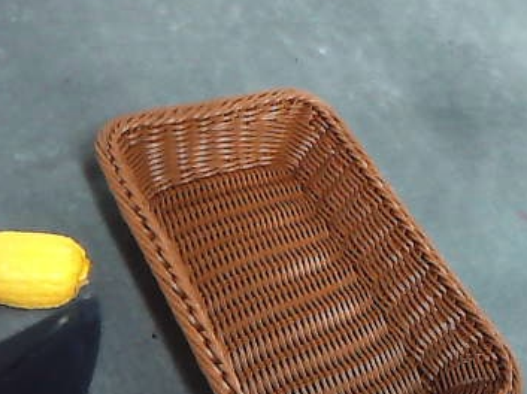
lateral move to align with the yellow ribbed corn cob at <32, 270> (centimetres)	17.7 left
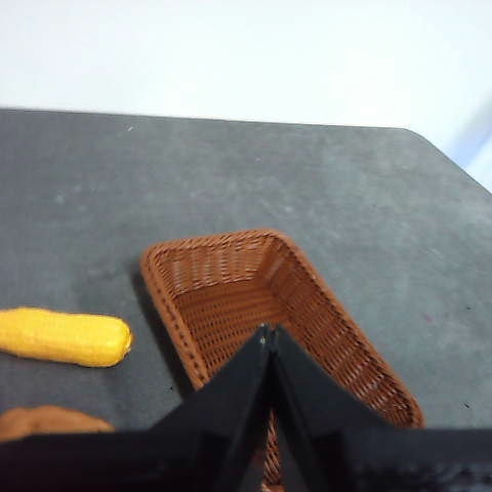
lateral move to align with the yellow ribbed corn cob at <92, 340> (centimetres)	16.0 left
